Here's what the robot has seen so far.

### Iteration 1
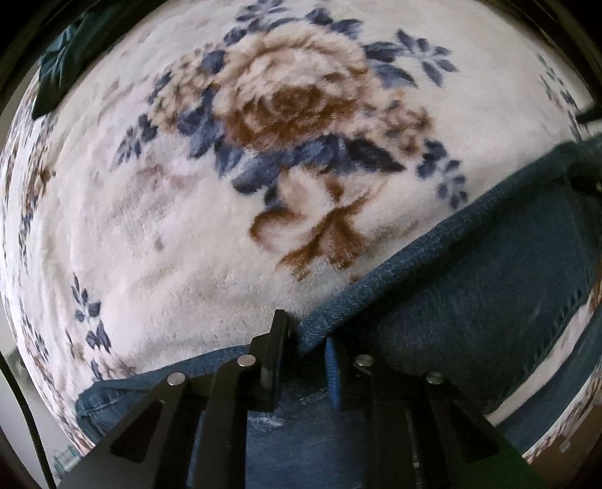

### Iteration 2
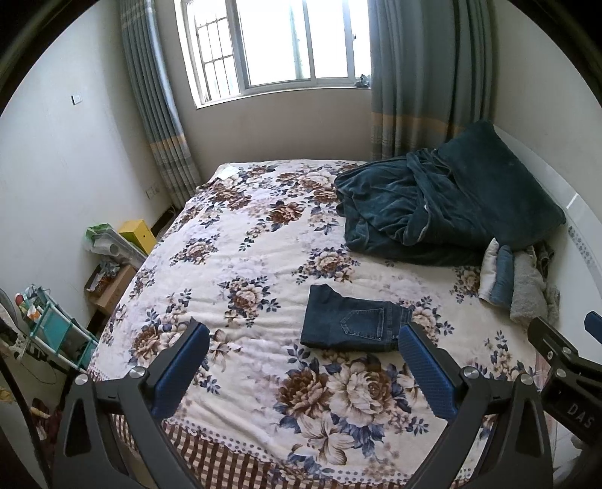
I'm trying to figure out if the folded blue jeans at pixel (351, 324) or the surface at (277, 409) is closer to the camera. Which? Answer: The surface at (277, 409) is closer.
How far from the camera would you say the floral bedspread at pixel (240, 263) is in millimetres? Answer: It's roughly 897 mm from the lens.
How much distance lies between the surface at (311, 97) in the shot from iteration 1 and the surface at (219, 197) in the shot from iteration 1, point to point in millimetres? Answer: Close to 80 mm.
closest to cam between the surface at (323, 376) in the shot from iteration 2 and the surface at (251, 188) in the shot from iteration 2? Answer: Looks like the surface at (323, 376) in the shot from iteration 2.
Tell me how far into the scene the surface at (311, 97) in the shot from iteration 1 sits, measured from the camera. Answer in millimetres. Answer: I'd say 112 mm.
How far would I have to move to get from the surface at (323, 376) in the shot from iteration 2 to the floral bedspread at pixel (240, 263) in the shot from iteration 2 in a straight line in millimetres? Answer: The distance is about 532 mm.
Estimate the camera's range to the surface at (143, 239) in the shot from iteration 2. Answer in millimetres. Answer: Its depth is about 1538 mm.
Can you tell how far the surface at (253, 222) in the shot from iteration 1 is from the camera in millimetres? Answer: The depth is 121 mm.
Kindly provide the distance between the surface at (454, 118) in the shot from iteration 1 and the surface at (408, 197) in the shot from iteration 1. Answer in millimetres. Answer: roughly 68 mm
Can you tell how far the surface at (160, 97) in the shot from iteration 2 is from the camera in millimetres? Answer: It's about 1296 mm away.
